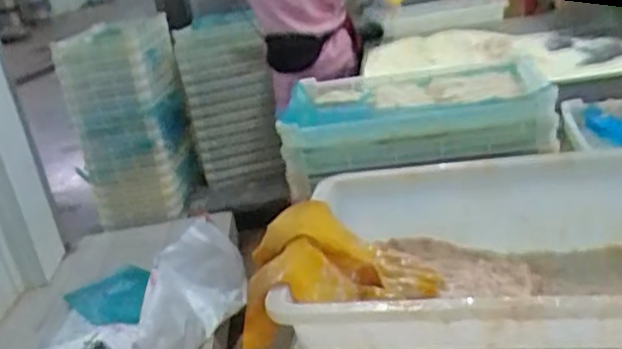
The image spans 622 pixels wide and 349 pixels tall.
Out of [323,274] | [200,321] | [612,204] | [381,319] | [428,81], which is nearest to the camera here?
[381,319]

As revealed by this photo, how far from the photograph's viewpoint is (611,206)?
0.951m

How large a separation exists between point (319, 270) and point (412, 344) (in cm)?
18.1

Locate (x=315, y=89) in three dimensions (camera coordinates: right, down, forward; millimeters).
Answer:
(12, -226, 1748)

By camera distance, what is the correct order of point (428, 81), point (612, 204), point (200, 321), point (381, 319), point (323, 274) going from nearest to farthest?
point (381, 319) → point (323, 274) → point (612, 204) → point (428, 81) → point (200, 321)

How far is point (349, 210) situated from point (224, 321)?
135.8 cm

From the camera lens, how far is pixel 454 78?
64.11 inches

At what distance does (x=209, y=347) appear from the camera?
6.789ft

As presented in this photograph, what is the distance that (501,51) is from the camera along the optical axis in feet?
7.287

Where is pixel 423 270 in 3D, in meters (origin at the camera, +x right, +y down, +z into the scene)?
(0.159, 0.137, 0.938)

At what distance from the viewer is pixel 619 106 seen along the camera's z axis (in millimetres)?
1608

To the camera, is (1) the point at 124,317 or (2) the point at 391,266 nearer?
(2) the point at 391,266

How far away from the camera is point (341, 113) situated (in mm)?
1481

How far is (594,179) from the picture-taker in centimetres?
92.6

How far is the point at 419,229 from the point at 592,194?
25.6cm

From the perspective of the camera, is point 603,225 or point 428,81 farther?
point 428,81

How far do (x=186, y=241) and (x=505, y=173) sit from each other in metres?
1.725

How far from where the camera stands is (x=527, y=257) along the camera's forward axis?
0.934 meters

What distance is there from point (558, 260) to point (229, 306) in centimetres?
157.2

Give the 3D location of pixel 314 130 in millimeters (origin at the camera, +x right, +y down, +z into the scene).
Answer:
(8, -99, 1495)

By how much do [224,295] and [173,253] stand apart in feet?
0.933

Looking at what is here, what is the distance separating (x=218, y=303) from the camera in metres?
2.378

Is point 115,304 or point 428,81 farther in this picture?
point 115,304
